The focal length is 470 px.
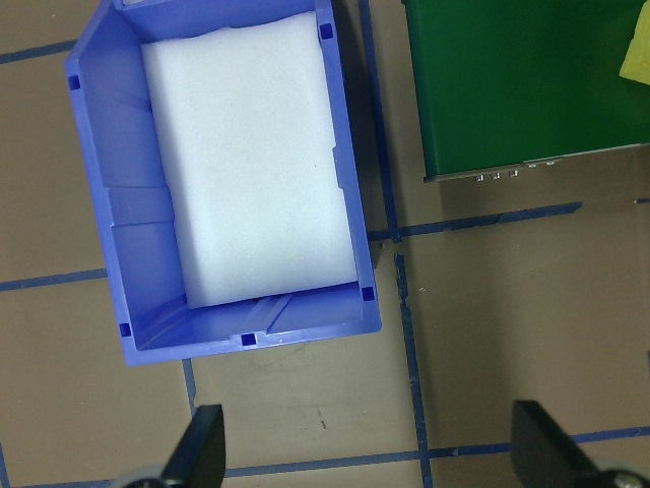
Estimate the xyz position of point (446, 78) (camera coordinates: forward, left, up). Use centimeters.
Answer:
(38.9, -9.7, 13.7)

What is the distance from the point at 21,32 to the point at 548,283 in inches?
23.58

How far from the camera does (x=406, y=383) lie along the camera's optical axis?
1.606 ft

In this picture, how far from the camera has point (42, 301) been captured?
0.518m

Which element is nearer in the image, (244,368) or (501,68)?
(501,68)

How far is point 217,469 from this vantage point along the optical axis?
13.3 centimetres

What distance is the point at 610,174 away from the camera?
450mm

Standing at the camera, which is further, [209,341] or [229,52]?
[229,52]

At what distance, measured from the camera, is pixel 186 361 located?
0.510 metres

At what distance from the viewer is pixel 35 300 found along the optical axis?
0.519 meters

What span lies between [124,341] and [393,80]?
13.24 inches

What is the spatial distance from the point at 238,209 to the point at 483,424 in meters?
0.333

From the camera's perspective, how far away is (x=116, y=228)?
0.366 meters

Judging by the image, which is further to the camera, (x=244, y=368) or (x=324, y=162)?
(x=244, y=368)

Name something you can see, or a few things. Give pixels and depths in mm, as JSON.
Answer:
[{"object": "bin", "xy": [98, 202], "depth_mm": 359}]

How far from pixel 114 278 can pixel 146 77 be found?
0.202 meters

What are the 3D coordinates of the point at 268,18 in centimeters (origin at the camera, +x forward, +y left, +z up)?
(43.6, 5.6, 20.9)

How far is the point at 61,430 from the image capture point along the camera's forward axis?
53.3cm
